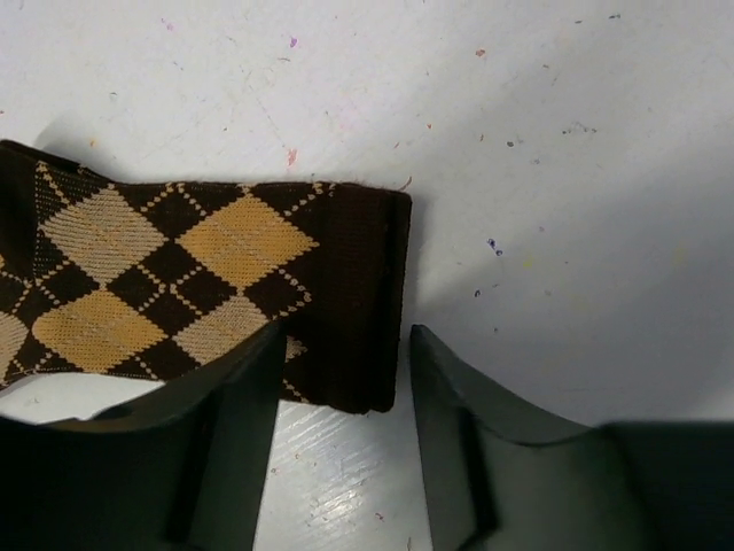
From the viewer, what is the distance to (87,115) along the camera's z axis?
18.9 centimetres

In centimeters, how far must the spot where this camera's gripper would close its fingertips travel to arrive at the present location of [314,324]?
1.2

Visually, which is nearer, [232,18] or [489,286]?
[489,286]

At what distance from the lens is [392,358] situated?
14.8 centimetres

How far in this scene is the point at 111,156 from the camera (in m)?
0.19

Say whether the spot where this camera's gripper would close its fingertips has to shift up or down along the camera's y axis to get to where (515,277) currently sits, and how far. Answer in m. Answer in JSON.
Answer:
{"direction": "up", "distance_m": 0.018}

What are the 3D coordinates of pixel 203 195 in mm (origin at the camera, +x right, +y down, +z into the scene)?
(-59, -30, 163)

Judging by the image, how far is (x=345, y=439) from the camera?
16.2 centimetres

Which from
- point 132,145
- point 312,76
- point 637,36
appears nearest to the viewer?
point 637,36

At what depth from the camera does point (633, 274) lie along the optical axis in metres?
0.14

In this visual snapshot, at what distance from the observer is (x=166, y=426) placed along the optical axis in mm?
65

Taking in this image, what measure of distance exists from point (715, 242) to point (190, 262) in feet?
0.56

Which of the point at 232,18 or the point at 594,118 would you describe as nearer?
the point at 594,118

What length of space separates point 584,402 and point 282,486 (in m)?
0.11

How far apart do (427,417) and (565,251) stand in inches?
2.80

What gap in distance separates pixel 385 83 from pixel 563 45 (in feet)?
0.19

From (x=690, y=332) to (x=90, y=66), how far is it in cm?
24.4

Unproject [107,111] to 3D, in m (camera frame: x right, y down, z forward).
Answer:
(-0.108, -0.070, 0.186)

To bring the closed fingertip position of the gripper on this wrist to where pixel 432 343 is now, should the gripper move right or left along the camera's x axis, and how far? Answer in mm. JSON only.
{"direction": "right", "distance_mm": 24}

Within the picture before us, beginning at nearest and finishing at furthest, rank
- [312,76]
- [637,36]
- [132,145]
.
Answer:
[637,36]
[312,76]
[132,145]

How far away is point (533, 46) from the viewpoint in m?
0.14

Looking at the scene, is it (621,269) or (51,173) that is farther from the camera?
(51,173)

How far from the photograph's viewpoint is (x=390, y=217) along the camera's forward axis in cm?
14.3

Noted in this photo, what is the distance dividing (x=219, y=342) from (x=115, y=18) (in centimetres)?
14.1

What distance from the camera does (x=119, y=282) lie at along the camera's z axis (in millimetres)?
174

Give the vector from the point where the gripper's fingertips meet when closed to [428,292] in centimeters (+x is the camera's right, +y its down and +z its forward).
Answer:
(2.7, -1.3, 0.3)

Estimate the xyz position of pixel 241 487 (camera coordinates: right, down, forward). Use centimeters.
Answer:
(-2.7, 4.6, 9.9)
